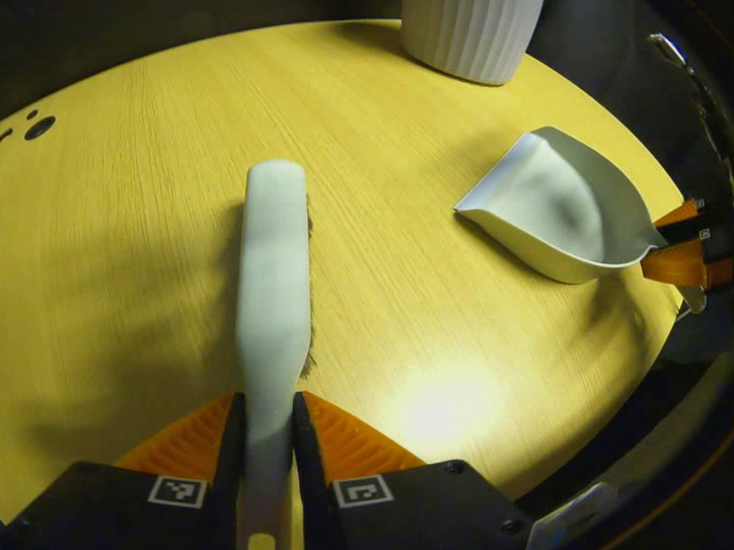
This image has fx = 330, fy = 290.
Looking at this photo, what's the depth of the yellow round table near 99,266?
16.3 centimetres
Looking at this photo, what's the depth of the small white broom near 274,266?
11.8 centimetres
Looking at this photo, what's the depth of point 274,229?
12.5 centimetres
